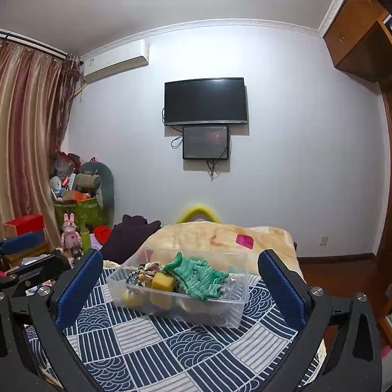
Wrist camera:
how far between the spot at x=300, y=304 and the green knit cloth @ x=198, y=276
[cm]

around 23.9cm

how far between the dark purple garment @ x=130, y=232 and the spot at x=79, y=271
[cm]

around 87.8cm

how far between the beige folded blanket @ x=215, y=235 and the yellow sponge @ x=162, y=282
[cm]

around 60.5cm

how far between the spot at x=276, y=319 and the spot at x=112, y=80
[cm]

around 233.7cm

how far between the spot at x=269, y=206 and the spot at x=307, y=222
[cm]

around 42.9cm

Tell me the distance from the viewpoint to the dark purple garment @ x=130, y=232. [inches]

around 35.3in

